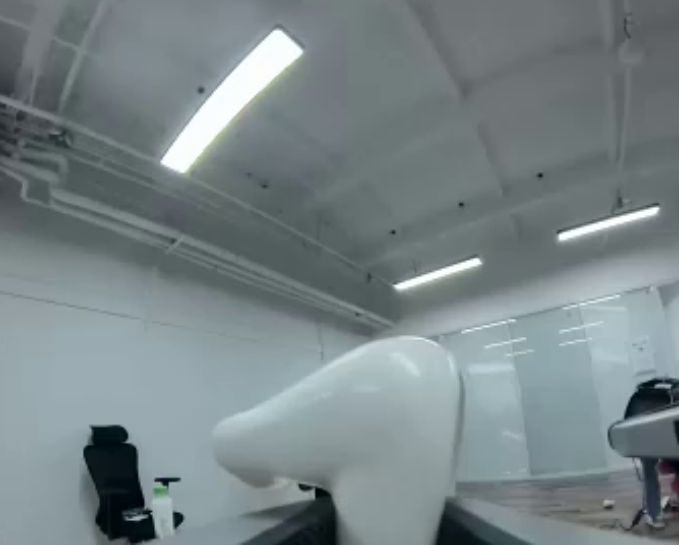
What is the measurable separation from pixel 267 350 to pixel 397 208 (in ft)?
8.326

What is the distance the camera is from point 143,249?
2.938 metres

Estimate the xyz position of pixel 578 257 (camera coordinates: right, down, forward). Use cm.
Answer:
(346.3, -40.7, 380.5)

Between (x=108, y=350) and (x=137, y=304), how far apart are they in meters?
0.522

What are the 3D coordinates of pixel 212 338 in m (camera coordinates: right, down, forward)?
(-1.380, 0.662, 3.170)

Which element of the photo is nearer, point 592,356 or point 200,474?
point 200,474

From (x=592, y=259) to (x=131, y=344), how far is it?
225.37 inches

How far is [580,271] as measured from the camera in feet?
12.222

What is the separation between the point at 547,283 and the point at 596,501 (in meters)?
3.047

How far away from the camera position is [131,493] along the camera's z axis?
1793mm

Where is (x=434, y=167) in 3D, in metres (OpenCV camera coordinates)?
(1.079, -1.272, 3.572)

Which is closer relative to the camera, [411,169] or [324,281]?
[411,169]

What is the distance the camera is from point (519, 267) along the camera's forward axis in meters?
4.333

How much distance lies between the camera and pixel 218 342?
10.531 feet

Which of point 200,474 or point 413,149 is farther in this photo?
point 413,149

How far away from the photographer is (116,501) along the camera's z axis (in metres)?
1.640

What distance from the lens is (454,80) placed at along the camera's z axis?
8.462 feet

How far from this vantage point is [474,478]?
3.512 m

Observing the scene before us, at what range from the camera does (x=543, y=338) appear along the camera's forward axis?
146.33 inches

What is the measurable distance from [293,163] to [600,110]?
333.3cm

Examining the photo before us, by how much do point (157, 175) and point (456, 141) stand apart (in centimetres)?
295.6
